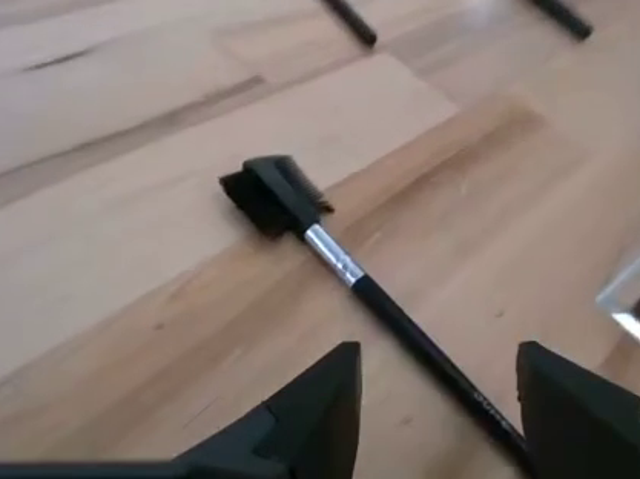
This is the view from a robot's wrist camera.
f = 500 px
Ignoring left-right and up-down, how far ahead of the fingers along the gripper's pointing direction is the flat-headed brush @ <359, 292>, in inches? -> 1.2 in
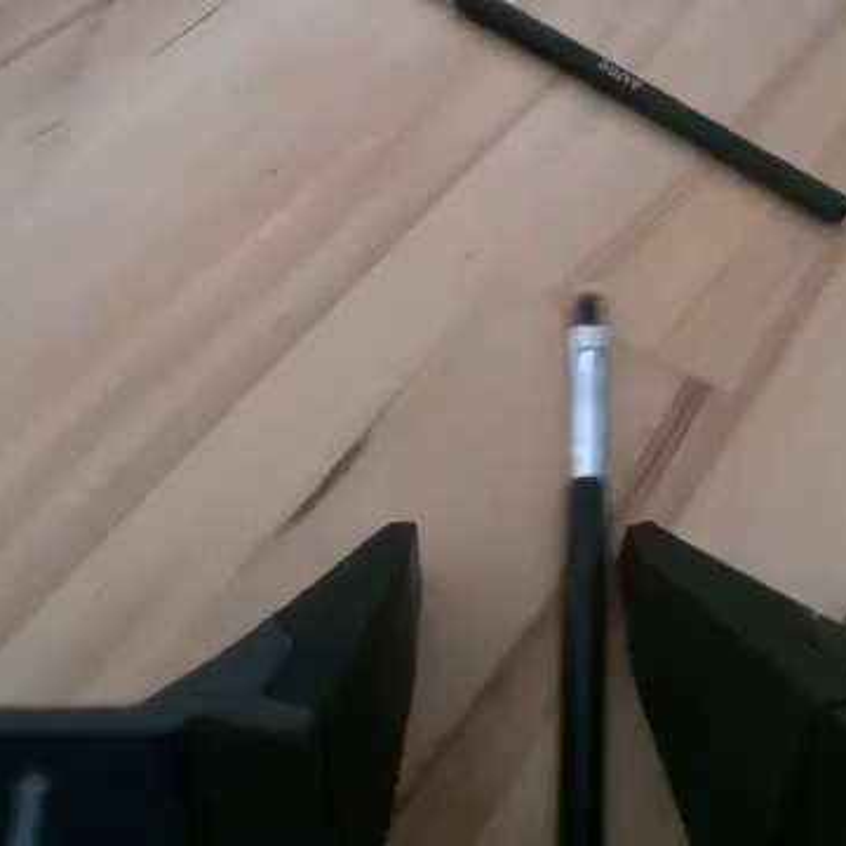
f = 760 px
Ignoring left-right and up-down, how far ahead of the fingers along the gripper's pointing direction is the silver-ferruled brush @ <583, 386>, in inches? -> 0.9 in
